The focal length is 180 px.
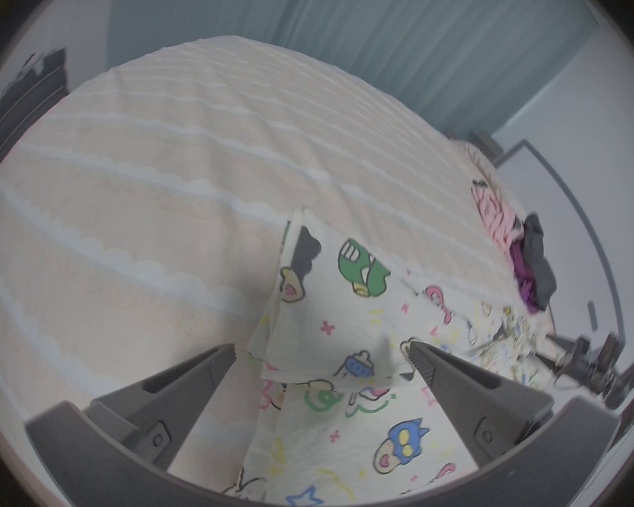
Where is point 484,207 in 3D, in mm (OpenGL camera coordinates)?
(504, 143, -430)

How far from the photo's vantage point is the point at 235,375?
9.1cm

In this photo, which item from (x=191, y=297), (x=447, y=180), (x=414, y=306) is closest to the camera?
(x=191, y=297)

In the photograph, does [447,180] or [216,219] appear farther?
[447,180]

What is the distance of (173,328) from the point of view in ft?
0.290

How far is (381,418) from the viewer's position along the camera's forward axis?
0.101 m

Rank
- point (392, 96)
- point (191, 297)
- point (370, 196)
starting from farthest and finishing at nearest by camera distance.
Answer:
1. point (392, 96)
2. point (370, 196)
3. point (191, 297)

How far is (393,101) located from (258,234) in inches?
39.42

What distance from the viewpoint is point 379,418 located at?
0.101m

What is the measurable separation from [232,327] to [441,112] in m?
1.711

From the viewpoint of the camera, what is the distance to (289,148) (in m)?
0.200

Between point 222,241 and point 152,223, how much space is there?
5.7cm

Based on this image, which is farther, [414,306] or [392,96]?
[392,96]

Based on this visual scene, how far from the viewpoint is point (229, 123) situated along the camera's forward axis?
0.608ft

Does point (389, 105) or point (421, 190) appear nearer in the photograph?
point (421, 190)

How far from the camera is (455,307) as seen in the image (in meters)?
0.190

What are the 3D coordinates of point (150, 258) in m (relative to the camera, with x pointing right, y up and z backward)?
(-0.111, -0.003, -0.098)

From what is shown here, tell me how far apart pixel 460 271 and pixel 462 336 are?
0.109 m

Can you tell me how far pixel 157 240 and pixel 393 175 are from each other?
310 mm

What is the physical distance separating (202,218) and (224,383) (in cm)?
11.2

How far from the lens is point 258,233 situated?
0.138 m

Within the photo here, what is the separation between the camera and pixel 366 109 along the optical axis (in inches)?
16.70

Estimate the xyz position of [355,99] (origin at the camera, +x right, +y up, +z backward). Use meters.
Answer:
(0.107, 0.443, -0.433)
